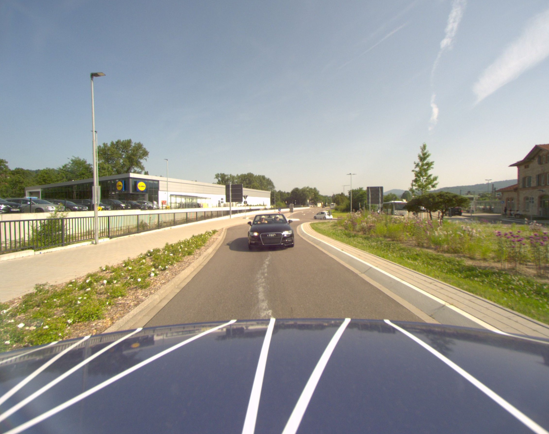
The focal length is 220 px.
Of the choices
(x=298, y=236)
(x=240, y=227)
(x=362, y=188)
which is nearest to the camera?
(x=298, y=236)

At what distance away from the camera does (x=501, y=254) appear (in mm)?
5470

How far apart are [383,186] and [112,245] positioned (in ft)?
149

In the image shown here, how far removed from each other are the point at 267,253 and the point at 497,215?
50012mm

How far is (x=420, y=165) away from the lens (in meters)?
18.4

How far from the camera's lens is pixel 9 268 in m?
6.92

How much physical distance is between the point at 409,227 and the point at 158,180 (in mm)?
48869

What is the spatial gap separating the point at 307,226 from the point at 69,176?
87.9 m

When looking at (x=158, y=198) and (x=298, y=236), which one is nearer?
(x=298, y=236)

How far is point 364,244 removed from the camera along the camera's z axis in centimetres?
976

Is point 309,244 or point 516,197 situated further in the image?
point 516,197

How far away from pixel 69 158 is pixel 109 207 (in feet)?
238

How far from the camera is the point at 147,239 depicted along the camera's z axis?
1301 cm

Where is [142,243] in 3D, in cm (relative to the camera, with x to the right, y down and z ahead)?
(-697, 137, 1171)

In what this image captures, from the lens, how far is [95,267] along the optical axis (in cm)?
710

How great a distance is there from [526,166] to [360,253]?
46241mm

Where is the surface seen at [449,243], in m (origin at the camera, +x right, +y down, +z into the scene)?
(5.48, 0.82, 6.99)

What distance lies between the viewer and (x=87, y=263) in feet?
24.5

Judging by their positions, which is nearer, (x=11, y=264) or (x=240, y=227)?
(x=11, y=264)

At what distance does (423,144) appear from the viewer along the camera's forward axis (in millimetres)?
18267

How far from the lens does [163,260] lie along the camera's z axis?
6.81 meters

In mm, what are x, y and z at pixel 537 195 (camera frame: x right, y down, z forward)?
(37613, -3064, 31869)

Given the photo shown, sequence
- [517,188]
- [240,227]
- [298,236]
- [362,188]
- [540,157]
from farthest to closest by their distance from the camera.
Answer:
[362,188]
[517,188]
[540,157]
[240,227]
[298,236]
